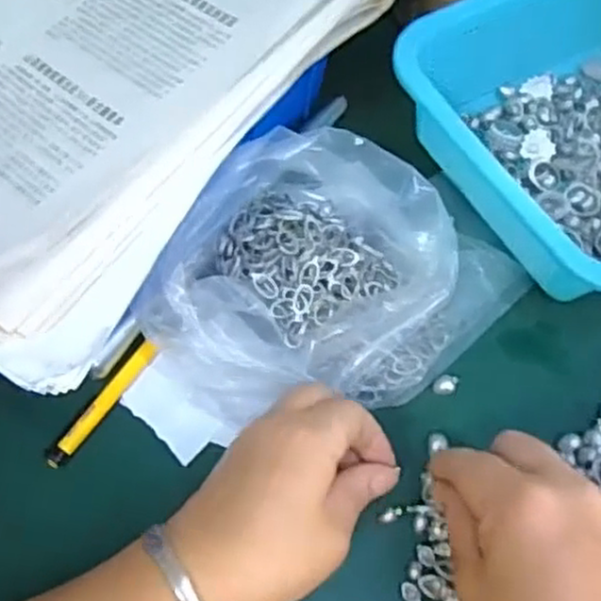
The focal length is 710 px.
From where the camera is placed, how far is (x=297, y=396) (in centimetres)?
33.6

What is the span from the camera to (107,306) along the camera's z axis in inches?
11.41

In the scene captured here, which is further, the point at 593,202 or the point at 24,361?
the point at 593,202

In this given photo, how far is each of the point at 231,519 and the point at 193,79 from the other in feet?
0.636

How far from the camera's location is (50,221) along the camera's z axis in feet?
0.949

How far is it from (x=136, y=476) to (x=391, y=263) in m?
0.177

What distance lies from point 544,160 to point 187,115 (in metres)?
0.242

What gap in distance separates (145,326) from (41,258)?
7.6 centimetres

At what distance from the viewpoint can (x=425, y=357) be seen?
0.394m

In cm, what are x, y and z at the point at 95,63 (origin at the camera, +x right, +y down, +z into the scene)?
(-9.8, -11.4, 33.2)

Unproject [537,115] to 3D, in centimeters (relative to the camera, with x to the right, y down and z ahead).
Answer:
(14.7, -11.7, 47.0)

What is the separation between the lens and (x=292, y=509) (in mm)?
289

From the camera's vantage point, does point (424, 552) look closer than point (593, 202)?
Yes

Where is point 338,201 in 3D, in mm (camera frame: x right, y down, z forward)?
(21, -57, 413)

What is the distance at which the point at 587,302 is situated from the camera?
1.392 ft

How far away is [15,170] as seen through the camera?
0.303m

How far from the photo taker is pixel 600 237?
43.3cm

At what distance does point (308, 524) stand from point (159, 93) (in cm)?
19.9

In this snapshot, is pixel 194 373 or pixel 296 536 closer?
pixel 296 536

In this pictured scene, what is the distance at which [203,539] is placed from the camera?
282 millimetres

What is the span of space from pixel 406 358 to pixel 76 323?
184 mm

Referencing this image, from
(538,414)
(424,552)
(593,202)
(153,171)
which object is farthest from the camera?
(593,202)

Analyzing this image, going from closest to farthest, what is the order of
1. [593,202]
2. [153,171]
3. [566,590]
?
[566,590]
[153,171]
[593,202]
